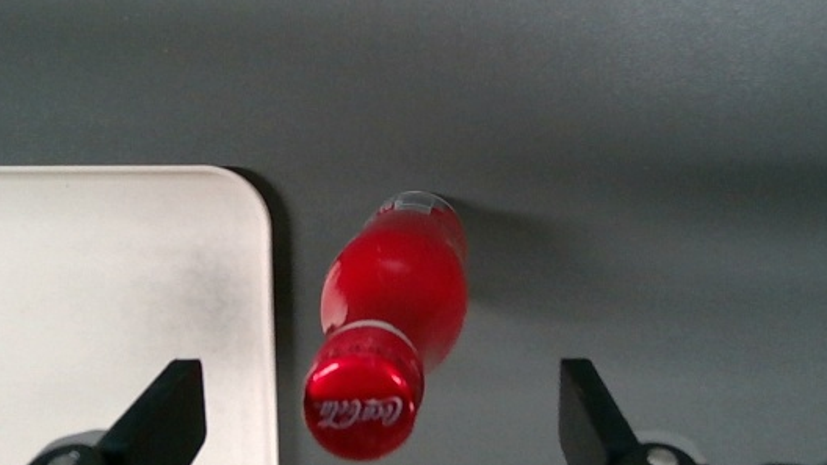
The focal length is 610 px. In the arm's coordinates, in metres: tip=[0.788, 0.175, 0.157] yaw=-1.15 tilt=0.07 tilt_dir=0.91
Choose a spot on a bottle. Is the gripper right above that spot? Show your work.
Bottle: pixel (393, 288)
Where the gripper would land: (374, 370)
Gap right in the image ≈ 0.004 m
Gap up in the image ≈ 0.017 m
Image right, in the arm's axes = (cos(yaw), sin(yaw)) = (cos(-1.15), sin(-1.15)) = (0.408, -0.913)
Image up, in the arm's axes = (-sin(yaw), cos(yaw)) = (0.913, 0.408)
Move = gap right × image right + gap up × image up = 0.004 × (0.408, -0.913) + 0.017 × (0.913, 0.408) = (0.017, 0.003) m
Target = tip + move = (0.788, 0.175) + (0.017, 0.003) = (0.805, 0.178) m
Distance to move = √(0.017² + 0.003²) = 0.017 m
Lined up (within 0.02 m)? 0.017 < 0.02, so yes
